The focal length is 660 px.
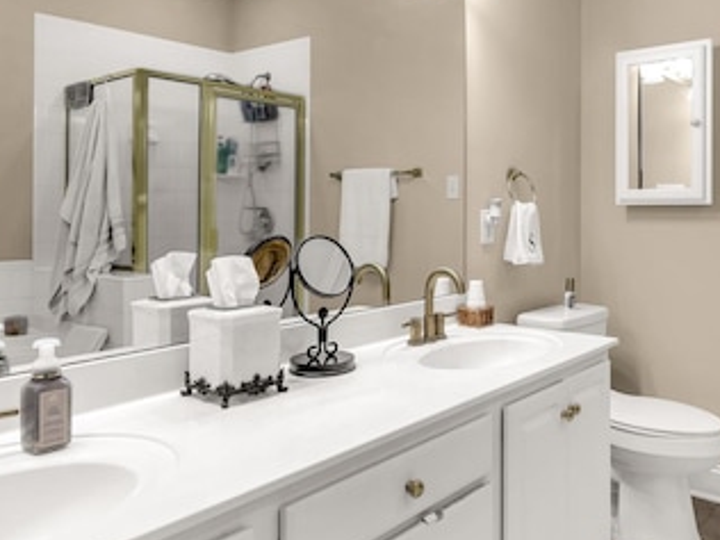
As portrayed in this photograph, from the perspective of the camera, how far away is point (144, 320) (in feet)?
4.82

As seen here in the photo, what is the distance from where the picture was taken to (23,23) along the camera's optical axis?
1.26 metres

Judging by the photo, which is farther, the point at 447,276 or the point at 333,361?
the point at 447,276

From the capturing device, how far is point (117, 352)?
142cm

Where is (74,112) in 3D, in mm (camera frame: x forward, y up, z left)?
(1328, 303, 524)

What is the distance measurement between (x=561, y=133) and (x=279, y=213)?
1.49 meters

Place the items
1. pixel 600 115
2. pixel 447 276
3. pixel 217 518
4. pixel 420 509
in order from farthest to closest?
pixel 600 115 → pixel 447 276 → pixel 420 509 → pixel 217 518

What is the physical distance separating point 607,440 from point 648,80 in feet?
4.94

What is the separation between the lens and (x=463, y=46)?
217 centimetres

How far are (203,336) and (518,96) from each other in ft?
5.17

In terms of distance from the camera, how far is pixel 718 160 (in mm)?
2350

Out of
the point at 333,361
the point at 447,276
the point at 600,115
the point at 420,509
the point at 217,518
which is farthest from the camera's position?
the point at 600,115

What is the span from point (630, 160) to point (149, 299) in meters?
1.96

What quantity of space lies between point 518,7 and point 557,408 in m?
1.54

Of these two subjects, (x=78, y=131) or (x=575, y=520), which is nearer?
(x=78, y=131)

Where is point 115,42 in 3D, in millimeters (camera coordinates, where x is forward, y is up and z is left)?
(1375, 459, 475)

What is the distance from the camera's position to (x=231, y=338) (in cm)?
138

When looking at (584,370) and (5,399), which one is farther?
(584,370)

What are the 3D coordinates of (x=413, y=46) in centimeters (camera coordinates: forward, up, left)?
(202, 71, -17)

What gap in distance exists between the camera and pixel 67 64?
51.8 inches

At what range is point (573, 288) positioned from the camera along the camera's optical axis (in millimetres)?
2738

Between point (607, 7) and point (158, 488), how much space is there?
99.8 inches

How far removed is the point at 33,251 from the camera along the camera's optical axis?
131 cm
